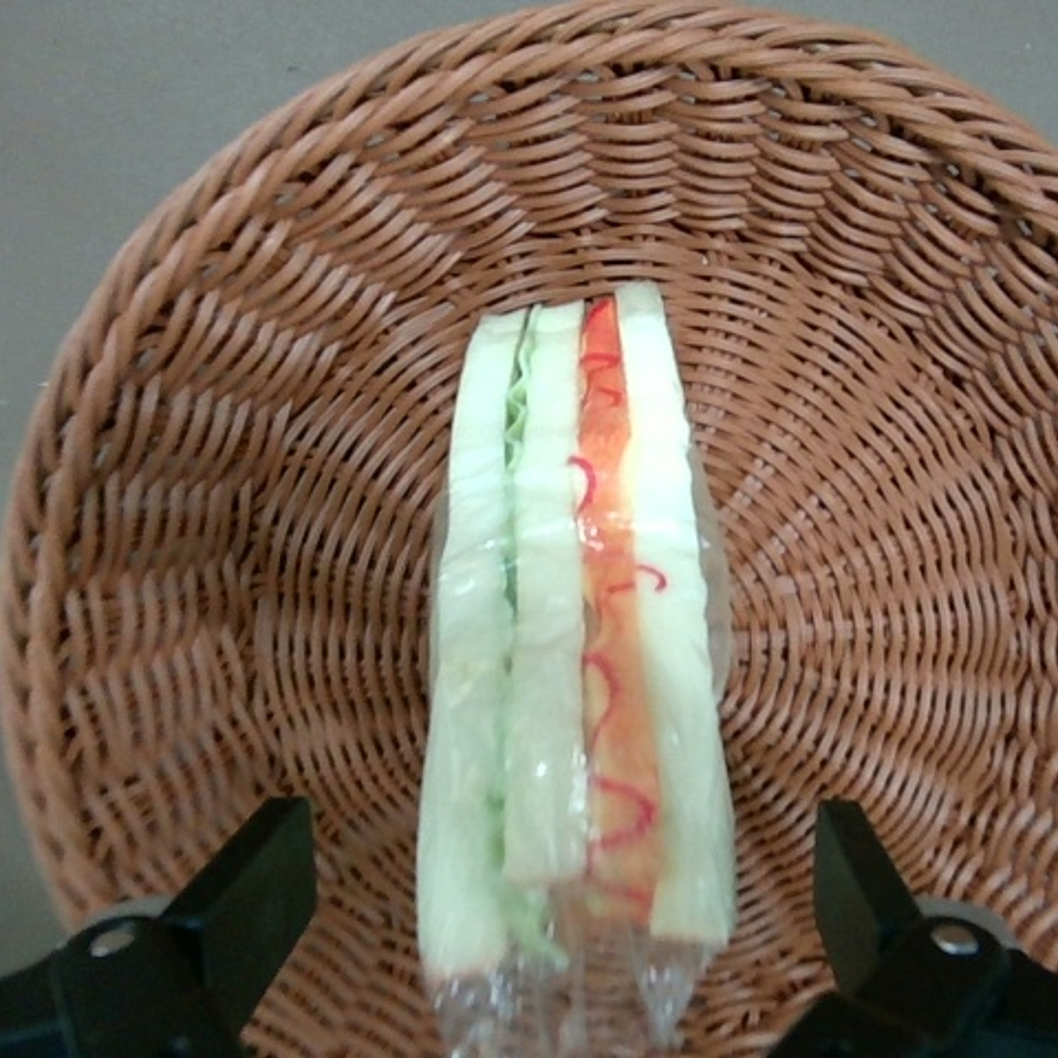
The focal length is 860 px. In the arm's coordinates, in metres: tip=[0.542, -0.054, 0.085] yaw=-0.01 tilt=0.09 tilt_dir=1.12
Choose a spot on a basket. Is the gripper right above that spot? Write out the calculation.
Basket: at (973, 430)
Going straight down, the gripper lands at: (570, 814)
Error right in the image ≈ 0.109 m
Error up in the image ≈ 0.076 m
Image right, in the arm's axes = (cos(yaw), sin(yaw)) = (cos(-0.01), sin(-0.01)) = (1.000, -0.010)
Image up, in the arm's axes = (-sin(yaw), cos(yaw)) = (0.010, 1.000)
Move = error right × image right + error up × image up = 0.109 × (1.000, -0.010) + 0.076 × (0.010, 1.000) = (0.110, 0.075) m
Goal = tip + move = (0.542, -0.054) + (0.110, 0.075) = (0.652, 0.021) m
Distance to move = √(0.110² + 0.075²) = 0.133 m
Lined up (within 0.02 m)? 0.133 ≥ 0.02, so no
